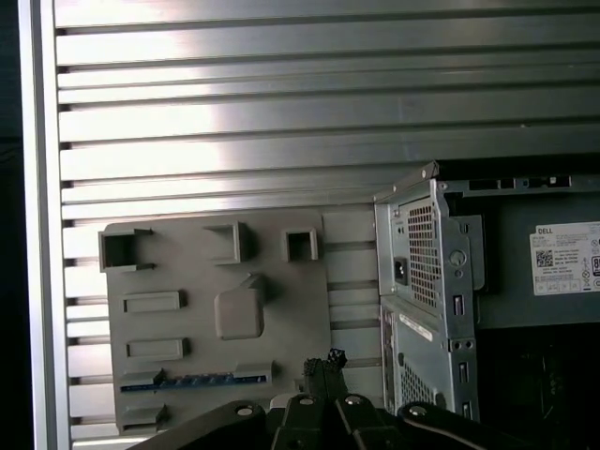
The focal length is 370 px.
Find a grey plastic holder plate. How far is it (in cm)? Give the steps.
Pixel: (161, 305)
Edges: (111, 329), (328, 312)
Span in pixels = √((328 − 111)² + (329 − 312)²) = 218 px
True span ≈ 21.6 cm
Depth = focal length × true span ÷ span in pixels = 370 × 21.6 ÷ 218 = 36.7 cm
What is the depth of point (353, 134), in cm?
38.4
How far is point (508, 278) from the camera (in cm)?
22.4
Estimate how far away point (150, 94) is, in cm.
38.2
